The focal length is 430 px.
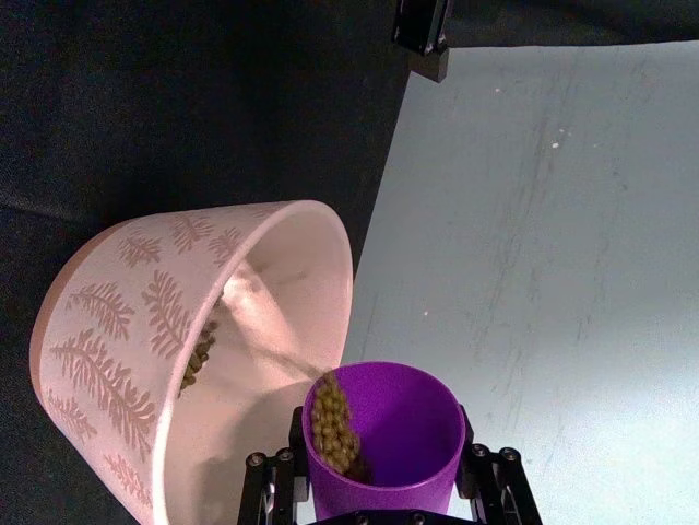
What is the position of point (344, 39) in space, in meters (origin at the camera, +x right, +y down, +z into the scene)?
(-0.003, -0.168, 0.322)

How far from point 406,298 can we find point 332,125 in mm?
452

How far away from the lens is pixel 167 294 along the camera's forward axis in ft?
0.397

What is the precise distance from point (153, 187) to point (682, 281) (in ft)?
2.383

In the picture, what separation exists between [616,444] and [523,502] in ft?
2.085

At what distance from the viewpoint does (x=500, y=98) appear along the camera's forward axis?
0.744 metres

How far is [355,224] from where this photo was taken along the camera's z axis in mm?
425

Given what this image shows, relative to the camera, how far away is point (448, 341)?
2.330 feet

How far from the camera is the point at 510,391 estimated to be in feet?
2.202

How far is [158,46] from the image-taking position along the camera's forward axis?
0.566ft

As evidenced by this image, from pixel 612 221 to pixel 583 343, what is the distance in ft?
0.642

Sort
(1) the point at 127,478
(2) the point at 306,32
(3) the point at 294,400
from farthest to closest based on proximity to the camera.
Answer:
(2) the point at 306,32 > (3) the point at 294,400 > (1) the point at 127,478

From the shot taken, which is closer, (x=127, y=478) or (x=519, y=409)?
(x=127, y=478)

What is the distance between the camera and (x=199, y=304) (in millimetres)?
114

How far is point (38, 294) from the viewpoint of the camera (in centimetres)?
15.1

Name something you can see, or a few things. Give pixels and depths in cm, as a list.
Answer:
- cream bowl (165, 362): 11.1 cm
- cup (382, 439): 16.8 cm

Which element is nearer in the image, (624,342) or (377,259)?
(624,342)

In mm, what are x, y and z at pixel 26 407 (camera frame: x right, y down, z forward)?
(-119, 53, 158)
